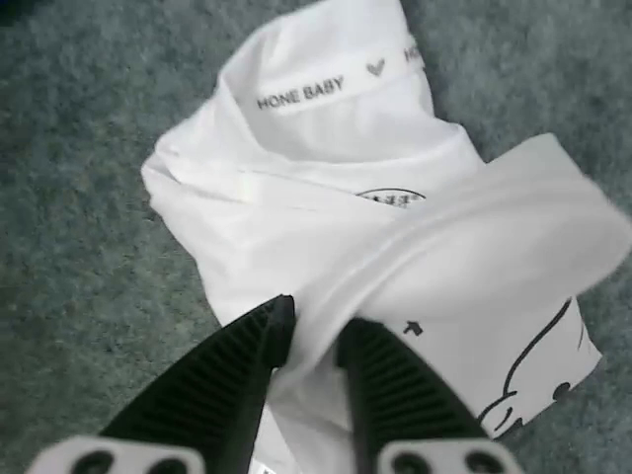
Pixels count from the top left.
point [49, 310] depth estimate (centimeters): 17.7
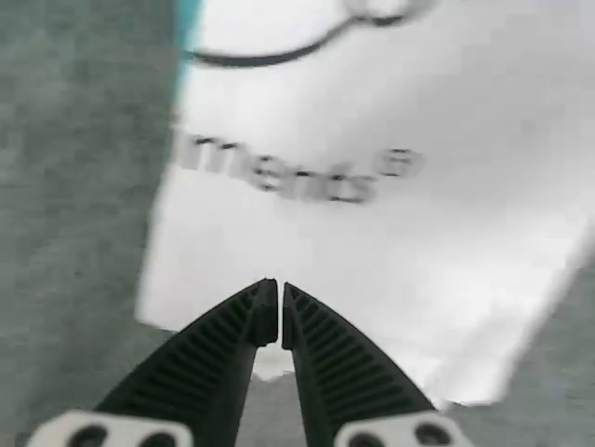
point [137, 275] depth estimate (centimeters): 20.4
